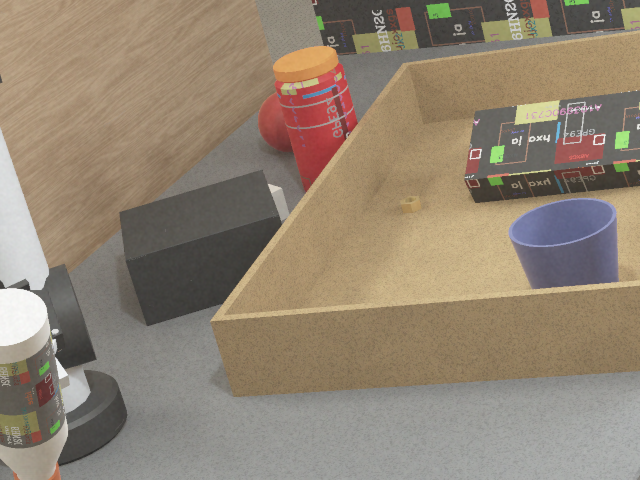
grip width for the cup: 8 centimeters
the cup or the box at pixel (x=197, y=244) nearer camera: The cup
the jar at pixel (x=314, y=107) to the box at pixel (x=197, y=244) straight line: 24 centimeters
